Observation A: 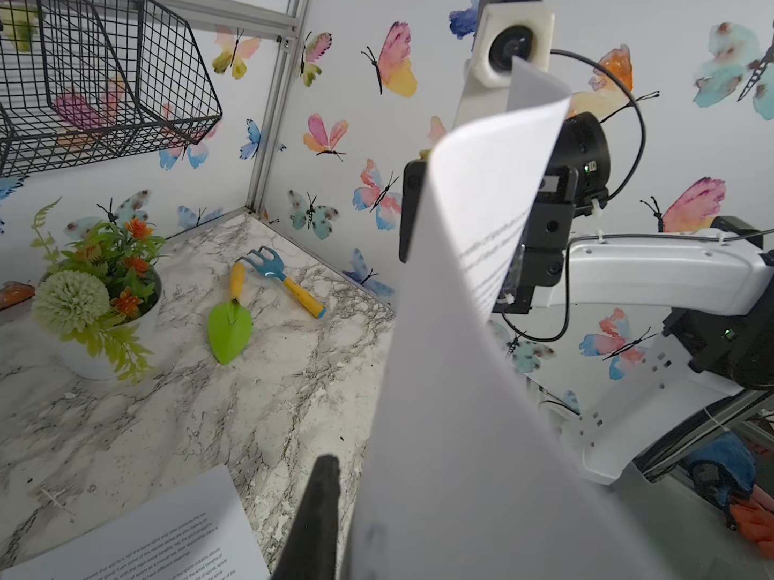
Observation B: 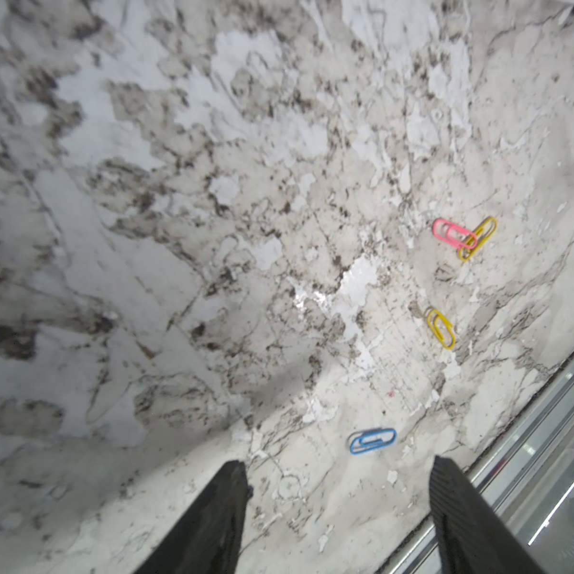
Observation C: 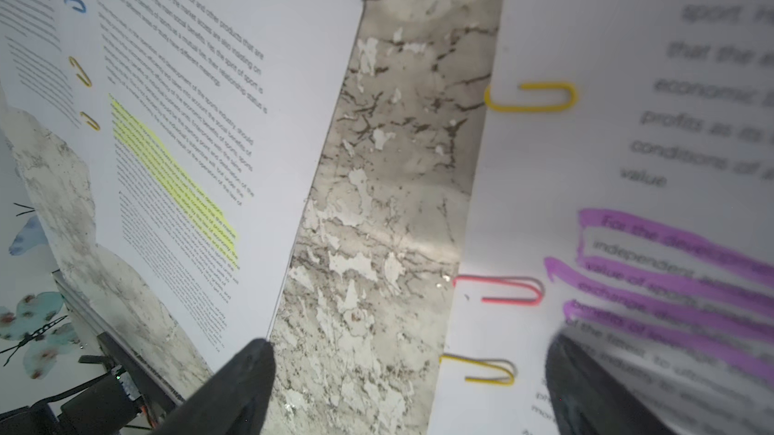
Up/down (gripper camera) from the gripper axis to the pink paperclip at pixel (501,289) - Up.
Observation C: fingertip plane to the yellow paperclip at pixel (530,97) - 0.018 m.
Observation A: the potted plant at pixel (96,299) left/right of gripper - Left.
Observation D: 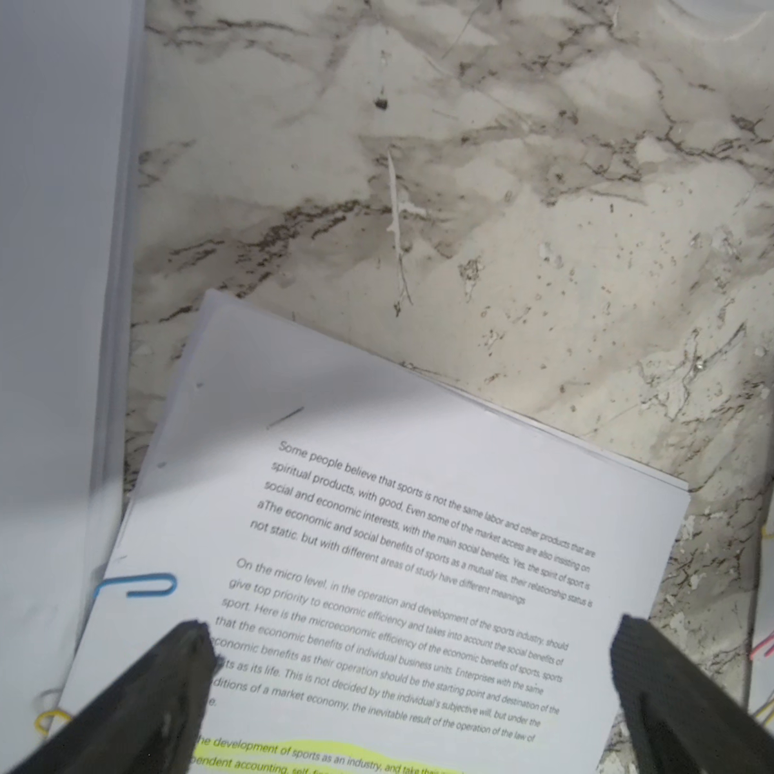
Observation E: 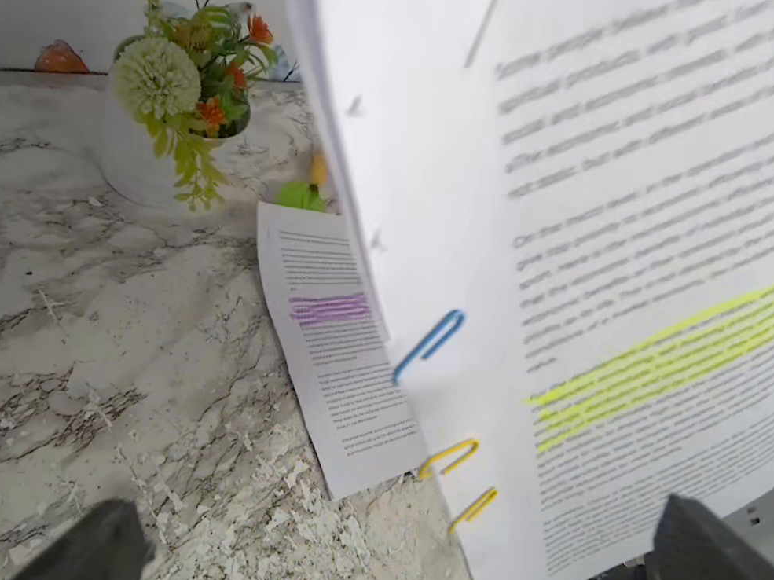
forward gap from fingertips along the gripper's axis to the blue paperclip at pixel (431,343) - 0.035 m.
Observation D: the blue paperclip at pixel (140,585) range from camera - 0.134 m.
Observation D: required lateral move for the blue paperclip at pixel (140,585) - Left.
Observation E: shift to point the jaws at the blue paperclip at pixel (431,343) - Right 0.010 m; up 0.009 m.
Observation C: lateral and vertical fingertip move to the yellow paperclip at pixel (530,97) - Right 0.032 m; up 0.071 m.
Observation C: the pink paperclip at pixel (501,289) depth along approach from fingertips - 0.013 m.
